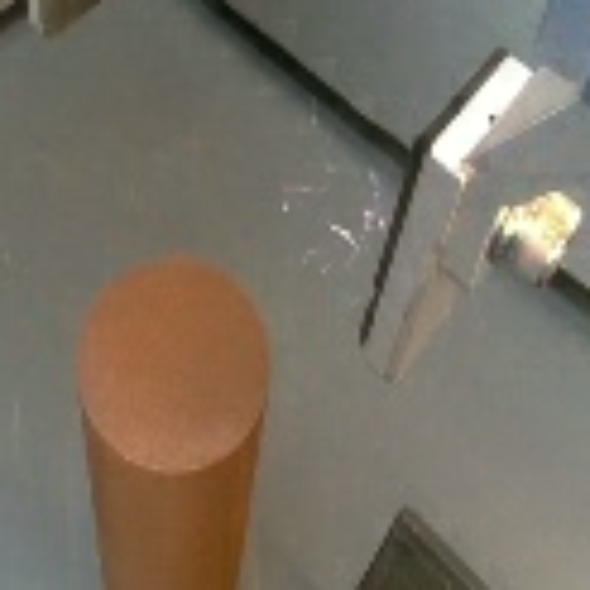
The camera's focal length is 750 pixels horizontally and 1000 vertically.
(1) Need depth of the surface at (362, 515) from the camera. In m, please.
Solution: 0.256
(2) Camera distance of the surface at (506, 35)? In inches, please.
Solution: 11.5
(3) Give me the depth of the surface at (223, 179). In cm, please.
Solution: 31.8
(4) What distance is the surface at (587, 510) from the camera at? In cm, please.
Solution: 27.0
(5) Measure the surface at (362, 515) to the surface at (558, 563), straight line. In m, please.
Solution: 0.063
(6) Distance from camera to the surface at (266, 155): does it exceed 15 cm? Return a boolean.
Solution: true
